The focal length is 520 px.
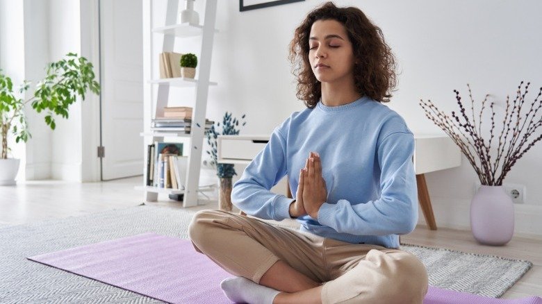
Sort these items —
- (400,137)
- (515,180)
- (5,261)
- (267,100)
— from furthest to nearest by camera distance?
(267,100), (515,180), (5,261), (400,137)

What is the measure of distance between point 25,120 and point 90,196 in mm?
1201

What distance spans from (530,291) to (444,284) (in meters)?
0.26

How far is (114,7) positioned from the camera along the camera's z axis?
15.5ft

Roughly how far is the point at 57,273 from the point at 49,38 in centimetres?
361

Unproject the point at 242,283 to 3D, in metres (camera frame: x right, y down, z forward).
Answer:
(-0.07, 0.34, 1.35)

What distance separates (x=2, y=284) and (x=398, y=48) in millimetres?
2146

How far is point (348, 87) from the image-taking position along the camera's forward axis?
1.39 meters

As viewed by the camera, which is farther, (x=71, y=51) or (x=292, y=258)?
(x=71, y=51)

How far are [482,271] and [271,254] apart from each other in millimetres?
931

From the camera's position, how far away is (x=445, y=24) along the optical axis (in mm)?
2654

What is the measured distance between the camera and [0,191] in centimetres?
398

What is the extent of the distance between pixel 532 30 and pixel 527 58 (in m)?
0.13

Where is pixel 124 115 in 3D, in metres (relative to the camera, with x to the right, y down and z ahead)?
(-1.37, -0.34, 4.92)

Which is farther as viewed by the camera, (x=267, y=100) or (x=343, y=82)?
(x=267, y=100)

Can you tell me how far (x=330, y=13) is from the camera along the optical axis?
1.38 metres

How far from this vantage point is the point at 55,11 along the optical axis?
15.5ft

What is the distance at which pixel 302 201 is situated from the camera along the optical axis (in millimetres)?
1280

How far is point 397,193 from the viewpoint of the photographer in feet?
3.91

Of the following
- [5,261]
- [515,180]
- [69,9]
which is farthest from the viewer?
[69,9]

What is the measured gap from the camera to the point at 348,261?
1.29 metres

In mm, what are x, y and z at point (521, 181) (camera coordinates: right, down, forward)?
(1197, 141, 2504)

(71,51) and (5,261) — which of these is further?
(71,51)
